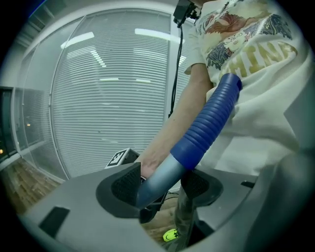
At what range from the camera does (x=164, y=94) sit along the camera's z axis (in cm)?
63.3

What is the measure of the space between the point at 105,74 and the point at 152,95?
1.485ft

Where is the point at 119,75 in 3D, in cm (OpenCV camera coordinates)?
(-32.8, -41.8, 50.3)

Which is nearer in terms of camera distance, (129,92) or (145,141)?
(129,92)

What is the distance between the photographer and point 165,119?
67.4 centimetres

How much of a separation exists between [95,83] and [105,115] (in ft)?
0.978

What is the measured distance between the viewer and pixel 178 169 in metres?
0.065

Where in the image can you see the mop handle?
[157,179]

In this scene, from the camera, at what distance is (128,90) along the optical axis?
1.805 ft

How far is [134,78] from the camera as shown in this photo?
1.775 feet

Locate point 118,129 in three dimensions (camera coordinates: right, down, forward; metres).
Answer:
(-0.350, 0.029, 0.586)

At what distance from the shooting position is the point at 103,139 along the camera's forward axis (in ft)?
1.845

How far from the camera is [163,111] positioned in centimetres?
66.3

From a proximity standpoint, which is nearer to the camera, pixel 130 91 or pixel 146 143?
pixel 130 91

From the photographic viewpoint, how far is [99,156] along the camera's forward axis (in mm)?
573

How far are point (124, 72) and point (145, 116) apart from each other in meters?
0.428

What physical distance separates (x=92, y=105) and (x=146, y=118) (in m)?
0.481
